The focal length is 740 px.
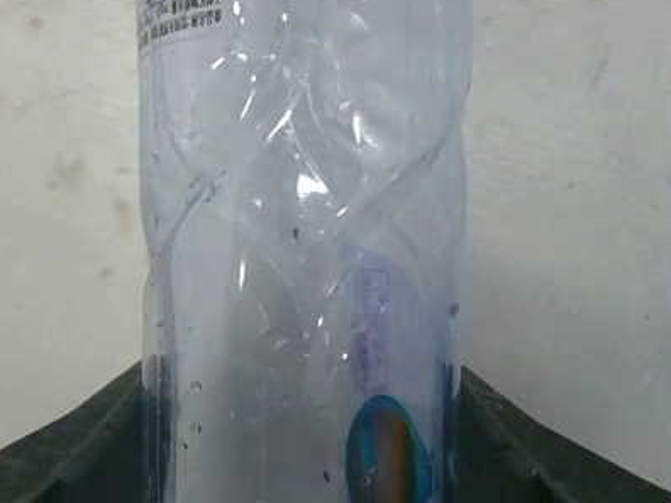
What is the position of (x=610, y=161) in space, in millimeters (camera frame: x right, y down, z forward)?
(63, -20, 171)

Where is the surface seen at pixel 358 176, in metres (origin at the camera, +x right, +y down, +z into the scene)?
(0.004, -0.012, 0.121)

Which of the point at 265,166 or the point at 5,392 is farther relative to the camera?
the point at 5,392

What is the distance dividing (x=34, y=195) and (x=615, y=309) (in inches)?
5.56

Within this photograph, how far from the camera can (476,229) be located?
0.172 metres

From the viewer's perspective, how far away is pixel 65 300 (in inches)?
7.02

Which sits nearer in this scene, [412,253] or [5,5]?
[412,253]

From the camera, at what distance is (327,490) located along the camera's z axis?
0.382ft

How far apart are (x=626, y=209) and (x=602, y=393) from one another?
43mm

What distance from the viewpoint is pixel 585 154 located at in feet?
0.561

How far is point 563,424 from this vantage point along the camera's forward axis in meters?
0.171

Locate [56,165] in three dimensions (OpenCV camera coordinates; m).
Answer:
(-0.068, -0.021, 0.178)

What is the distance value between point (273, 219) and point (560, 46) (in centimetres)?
9.1

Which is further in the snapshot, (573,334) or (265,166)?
(573,334)

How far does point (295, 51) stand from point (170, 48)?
2.0 cm

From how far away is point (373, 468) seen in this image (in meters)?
0.117

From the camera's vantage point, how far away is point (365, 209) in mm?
120

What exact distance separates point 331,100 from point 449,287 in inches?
2.59

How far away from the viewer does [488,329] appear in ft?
0.565

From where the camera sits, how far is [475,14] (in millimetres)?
172

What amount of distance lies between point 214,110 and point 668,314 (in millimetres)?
115
